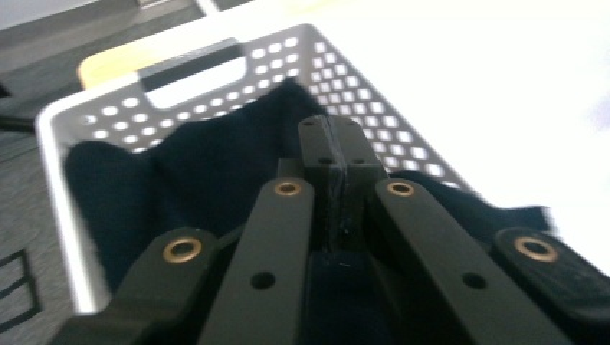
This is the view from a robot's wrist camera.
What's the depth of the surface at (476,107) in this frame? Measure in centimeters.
31.9 cm
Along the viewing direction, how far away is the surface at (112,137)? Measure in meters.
0.233 m
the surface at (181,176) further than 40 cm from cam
no
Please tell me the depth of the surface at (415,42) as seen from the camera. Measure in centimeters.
36.9 cm
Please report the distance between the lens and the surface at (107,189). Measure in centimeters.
18.8 cm
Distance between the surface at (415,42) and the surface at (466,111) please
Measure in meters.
0.112 m
